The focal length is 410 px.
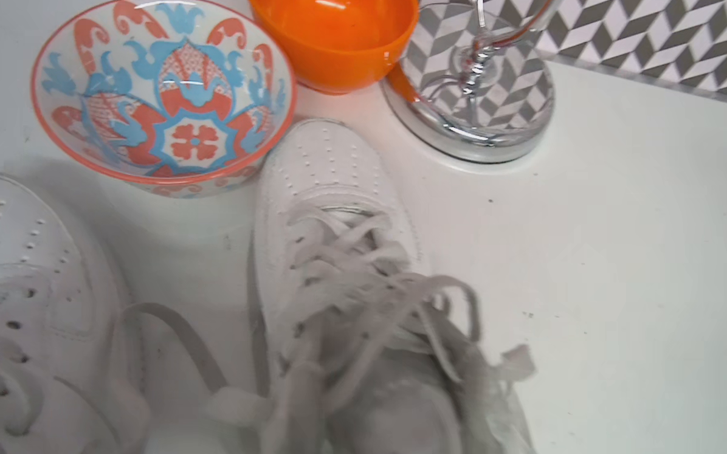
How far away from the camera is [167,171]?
25.2cm

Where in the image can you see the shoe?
(337, 265)

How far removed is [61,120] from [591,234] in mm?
346

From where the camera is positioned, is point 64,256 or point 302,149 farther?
point 302,149

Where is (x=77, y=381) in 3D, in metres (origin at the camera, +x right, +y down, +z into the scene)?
(-0.101, 0.052, 0.146)

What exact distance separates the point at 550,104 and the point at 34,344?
367 mm

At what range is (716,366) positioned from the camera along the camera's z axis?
0.28 metres

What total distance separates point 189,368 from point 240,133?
137 millimetres

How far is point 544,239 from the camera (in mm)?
302

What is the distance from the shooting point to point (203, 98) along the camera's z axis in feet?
0.91

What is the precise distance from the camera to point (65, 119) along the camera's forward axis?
0.21 meters

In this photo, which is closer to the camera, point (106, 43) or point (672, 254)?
point (106, 43)

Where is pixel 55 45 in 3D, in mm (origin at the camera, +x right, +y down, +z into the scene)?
(-155, -84, 221)

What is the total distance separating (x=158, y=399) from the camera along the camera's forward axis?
20.7 cm

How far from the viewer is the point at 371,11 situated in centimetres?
33.9

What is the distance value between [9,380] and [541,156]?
1.161 ft

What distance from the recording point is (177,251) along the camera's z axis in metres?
0.24

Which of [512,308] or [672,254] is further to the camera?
[672,254]
